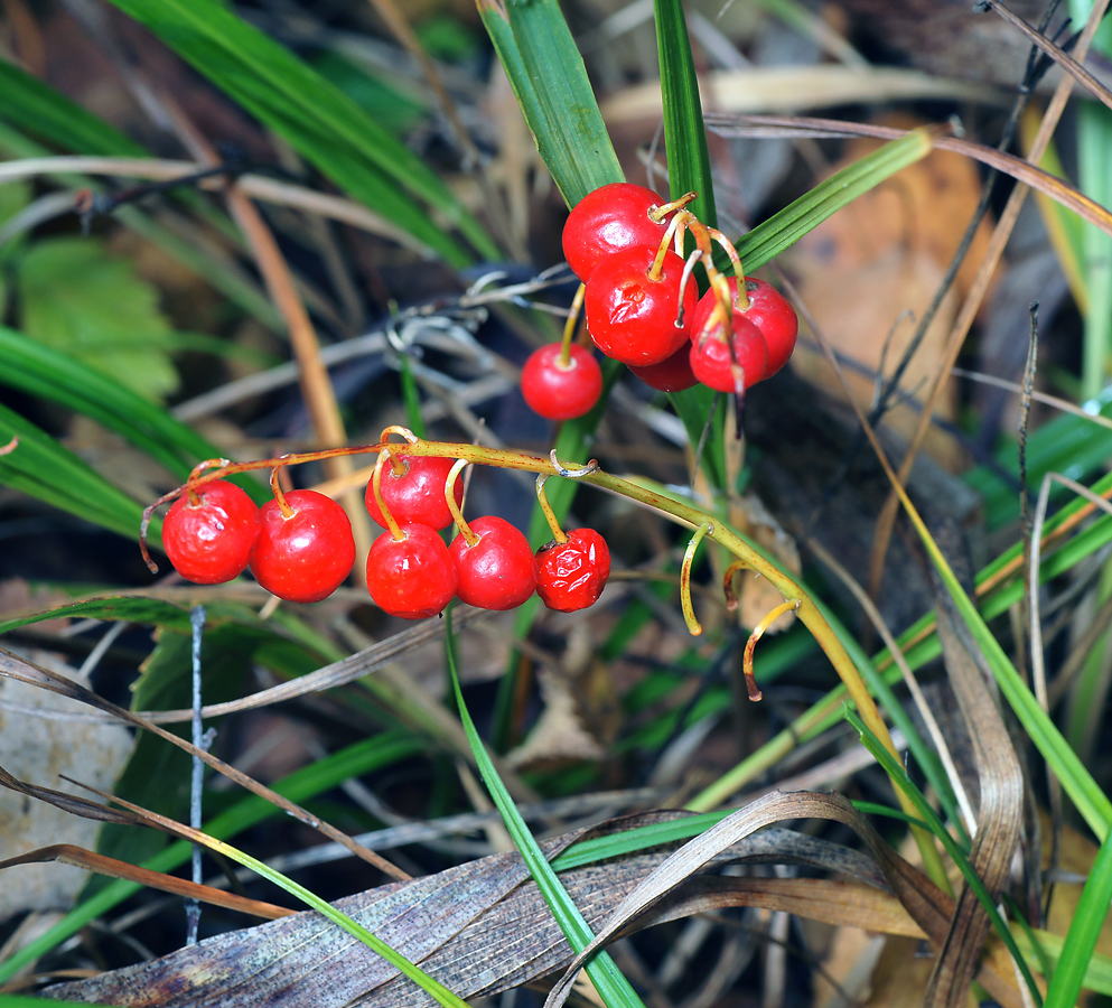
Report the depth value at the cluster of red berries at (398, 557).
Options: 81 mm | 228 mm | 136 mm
81 mm
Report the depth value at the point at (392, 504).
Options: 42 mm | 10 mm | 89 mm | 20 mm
89 mm
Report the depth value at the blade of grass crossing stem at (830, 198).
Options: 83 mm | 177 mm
83 mm
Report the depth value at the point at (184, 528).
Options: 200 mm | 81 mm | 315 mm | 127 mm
81 mm
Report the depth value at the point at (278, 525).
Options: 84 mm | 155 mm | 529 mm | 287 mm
84 mm
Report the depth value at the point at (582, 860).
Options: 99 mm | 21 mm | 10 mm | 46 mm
99 mm
